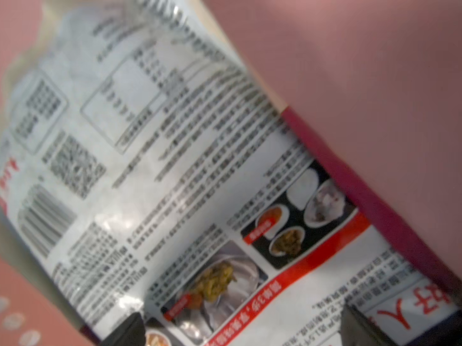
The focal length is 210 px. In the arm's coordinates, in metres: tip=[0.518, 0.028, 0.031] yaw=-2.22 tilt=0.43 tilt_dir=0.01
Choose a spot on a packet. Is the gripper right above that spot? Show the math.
Packet: pixel (172, 205)
Spot straight below the gripper: (238, 318)
Gap right in the image ≈ -0.024 m
Gap up in the image ≈ 0.048 m
Image right, in the arm's axes = (cos(yaw), sin(yaw)) = (cos(-2.22), sin(-2.22)) = (-0.605, -0.797)
Image up, in the arm's axes = (-sin(yaw), cos(yaw)) = (0.797, -0.605)
Move = gap right × image right + gap up × image up = -0.024 × (-0.605, -0.797) + 0.048 × (0.797, -0.605) = (0.053, -0.010) m
New position = tip + move = (0.518, 0.028) + (0.053, -0.010) = (0.571, 0.018) m
Distance to move = √(0.053² + (-0.010)²) = 0.054 m
Lined up (within 0.02 m)? 0.054 ≥ 0.02, so no
